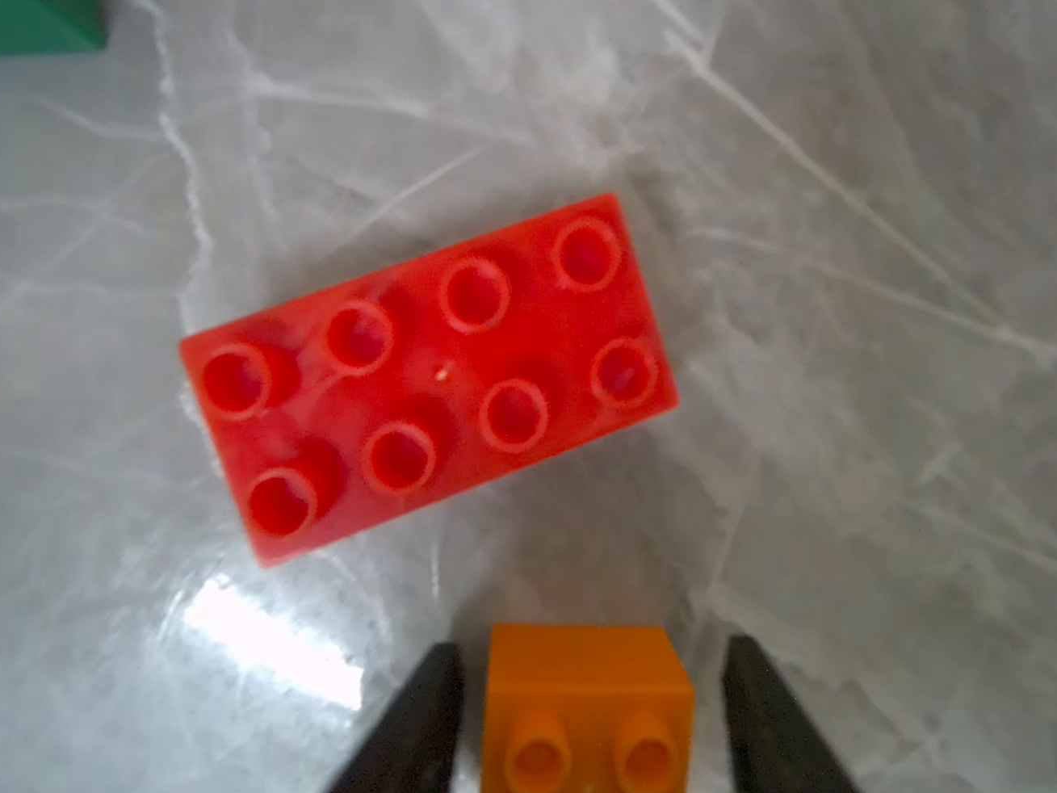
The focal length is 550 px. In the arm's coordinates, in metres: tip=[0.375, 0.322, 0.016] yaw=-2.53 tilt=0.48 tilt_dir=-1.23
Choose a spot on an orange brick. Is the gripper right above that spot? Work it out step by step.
Orange brick: pixel (589, 738)
Going straight down, the gripper lands at: (582, 675)
Offset right in the image ≈ -0.001 m
Offset up in the image ≈ -0.002 m
Image right, in the arm's axes = (cos(yaw), sin(yaw)) = (cos(-2.53), sin(-2.53)) = (-0.819, -0.574)
Image up, in the arm's axes = (-sin(yaw), cos(yaw)) = (0.574, -0.819)
Move = offset right · image right + offset up · image up = -0.001 · (-0.819, -0.574) + (-0.002) · (0.574, -0.819) = (0.000, 0.002) m
New position = tip + move = (0.375, 0.322) + (0.000, 0.002) = (0.375, 0.324) m
Length of the move = √(0.000² + 0.002²) = 0.002 m
Lined up (within 0.02 m)? 0.002 < 0.02, so yes
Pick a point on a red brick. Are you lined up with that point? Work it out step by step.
Red brick: pixel (428, 377)
Going straight down, the gripper lands at: (582, 675)
Offset right in the image ≈ -0.024 m
Offset up in the image ≈ 0.049 m
Image right, in the arm's axes = (cos(yaw), sin(yaw)) = (cos(-2.53), sin(-2.53)) = (-0.819, -0.574)
Image up, in the arm's axes = (-sin(yaw), cos(yaw)) = (0.574, -0.819)
Move = offset right · image right + offset up · image up = -0.024 · (-0.819, -0.574) + 0.049 · (0.574, -0.819) = (0.048, -0.026) m
New position = tip + move = (0.375, 0.322) + (0.048, -0.026) = (0.423, 0.296) m
Length of the move = √(0.048² + (-0.026)²) = 0.055 m
Lined up (within 0.02 m)? 0.055 ≥ 0.02, so no
